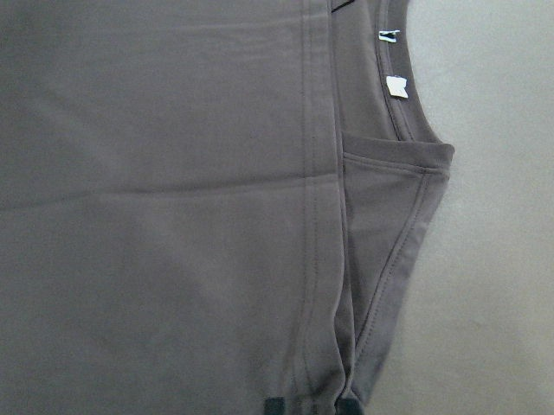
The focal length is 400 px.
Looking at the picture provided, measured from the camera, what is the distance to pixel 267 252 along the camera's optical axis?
220 mm

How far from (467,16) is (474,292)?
0.23 metres

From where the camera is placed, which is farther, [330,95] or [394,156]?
[330,95]

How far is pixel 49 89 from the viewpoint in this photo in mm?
296

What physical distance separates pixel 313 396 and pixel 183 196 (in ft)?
0.43

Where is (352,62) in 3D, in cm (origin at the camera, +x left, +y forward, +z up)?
(-5.4, 29.0, 10.4)

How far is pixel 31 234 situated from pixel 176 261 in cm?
9.1

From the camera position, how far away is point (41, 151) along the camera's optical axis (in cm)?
26.6

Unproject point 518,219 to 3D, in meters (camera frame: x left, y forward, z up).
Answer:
(-0.134, 0.223, -0.007)

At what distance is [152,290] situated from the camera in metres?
0.21

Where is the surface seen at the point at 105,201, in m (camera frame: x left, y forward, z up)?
(0.105, 0.243, 0.003)

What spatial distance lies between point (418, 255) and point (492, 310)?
1.72 inches

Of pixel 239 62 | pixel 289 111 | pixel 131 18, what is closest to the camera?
pixel 289 111

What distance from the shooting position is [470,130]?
25.6cm

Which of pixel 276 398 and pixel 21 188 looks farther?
pixel 21 188

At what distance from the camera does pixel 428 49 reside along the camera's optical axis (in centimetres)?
29.6

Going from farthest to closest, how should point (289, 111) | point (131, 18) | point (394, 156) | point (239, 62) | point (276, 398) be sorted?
point (131, 18), point (239, 62), point (289, 111), point (394, 156), point (276, 398)

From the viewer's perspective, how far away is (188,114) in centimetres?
27.5

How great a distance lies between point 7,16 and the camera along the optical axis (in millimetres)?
346

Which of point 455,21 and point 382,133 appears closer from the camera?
point 382,133

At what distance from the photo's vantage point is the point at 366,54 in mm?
294

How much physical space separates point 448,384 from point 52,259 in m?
0.22

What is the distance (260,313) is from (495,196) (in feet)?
0.49
